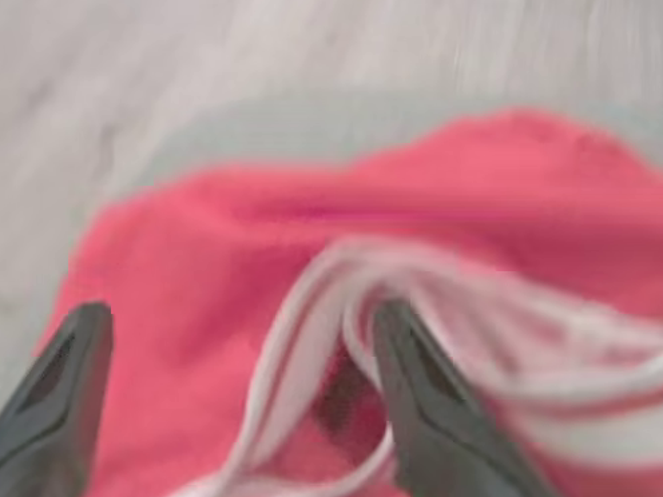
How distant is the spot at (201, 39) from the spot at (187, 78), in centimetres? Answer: 8.5 centimetres.
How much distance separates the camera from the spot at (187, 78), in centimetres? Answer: 88.0 centimetres.
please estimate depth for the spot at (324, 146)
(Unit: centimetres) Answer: 25.1 centimetres.
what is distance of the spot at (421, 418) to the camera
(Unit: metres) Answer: 0.084 metres.
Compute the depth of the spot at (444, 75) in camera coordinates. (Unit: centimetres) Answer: 86.6 centimetres.
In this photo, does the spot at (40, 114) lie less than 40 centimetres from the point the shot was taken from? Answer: No.
